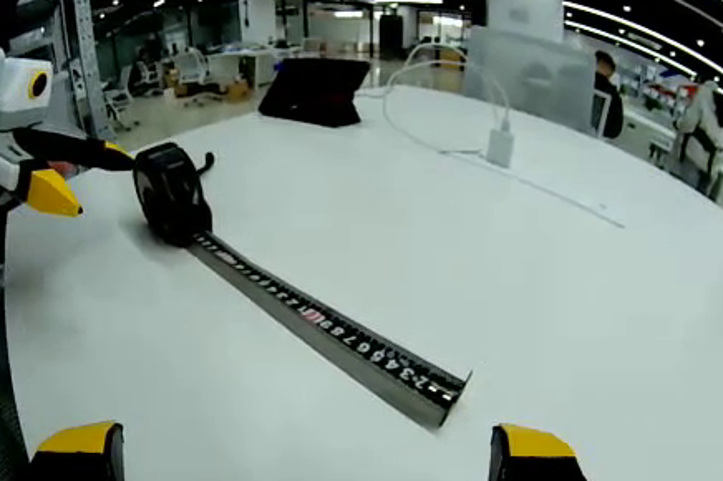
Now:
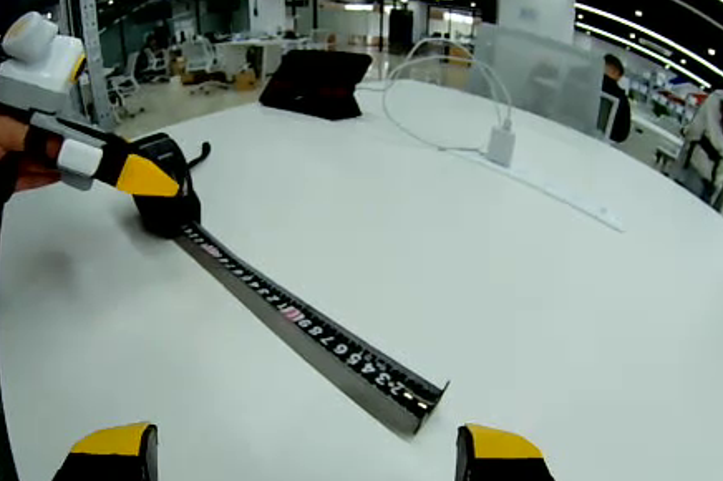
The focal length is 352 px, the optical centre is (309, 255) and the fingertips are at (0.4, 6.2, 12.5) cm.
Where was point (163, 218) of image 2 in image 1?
[174, 227]
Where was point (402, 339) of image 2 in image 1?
[420, 335]
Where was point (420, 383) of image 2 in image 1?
[443, 376]
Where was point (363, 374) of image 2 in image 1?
[388, 370]
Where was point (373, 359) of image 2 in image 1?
[396, 355]
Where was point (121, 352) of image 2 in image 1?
[139, 359]
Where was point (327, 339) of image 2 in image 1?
[349, 338]
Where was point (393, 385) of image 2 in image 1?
[417, 379]
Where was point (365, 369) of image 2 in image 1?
[389, 365]
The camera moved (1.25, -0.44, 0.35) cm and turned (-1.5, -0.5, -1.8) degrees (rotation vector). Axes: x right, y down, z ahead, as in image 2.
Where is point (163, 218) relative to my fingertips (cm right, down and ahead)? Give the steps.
Match in image 1: (174, 227)
Lens distortion: too large to triangulate
Depth by eye ~ 29.2 cm
Right of the camera ~ -13.0 cm
Down from the camera ~ -3.3 cm
Offset = (right, down, depth) - fingertips = (-13.0, -3.3, 29.2) - (0.4, 6.2, 12.5) = (-13.4, -9.5, 16.7) cm
Between the fingers? no
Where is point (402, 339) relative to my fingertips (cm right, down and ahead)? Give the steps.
Match in image 1: (420, 335)
Lens distortion: too large to triangulate
Depth by eye ~ 20.8 cm
Right of the camera ~ 5.7 cm
Down from the camera ~ 5.2 cm
Offset = (right, down, depth) - fingertips = (5.7, 5.2, 20.8) - (0.4, 6.2, 12.5) = (5.3, -1.0, 8.3) cm
Between the fingers? no
